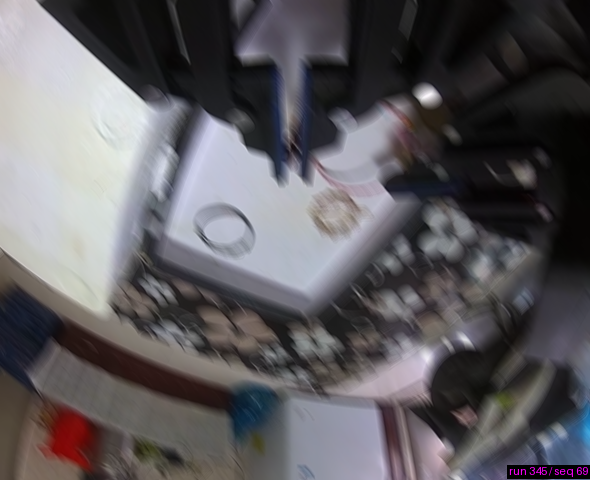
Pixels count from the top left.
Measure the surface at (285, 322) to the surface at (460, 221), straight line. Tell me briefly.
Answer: Approximately 23.8cm.
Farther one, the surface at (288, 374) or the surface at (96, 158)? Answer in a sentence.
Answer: The surface at (288, 374) is more distant.
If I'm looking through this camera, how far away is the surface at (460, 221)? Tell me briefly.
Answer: Close to 24.4cm.
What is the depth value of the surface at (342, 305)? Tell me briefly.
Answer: Estimated at 31.4cm.
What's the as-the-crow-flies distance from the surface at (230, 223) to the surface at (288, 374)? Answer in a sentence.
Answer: I'd say 31.6cm.
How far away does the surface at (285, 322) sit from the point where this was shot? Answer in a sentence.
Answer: The surface at (285, 322) sits about 33.3cm away.
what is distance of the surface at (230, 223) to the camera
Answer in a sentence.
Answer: The camera is 23.6cm from the surface at (230, 223).
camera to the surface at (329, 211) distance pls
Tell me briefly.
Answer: Looks like 23.0cm.
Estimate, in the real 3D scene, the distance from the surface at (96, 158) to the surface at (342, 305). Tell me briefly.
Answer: Roughly 28.6cm in a straight line.
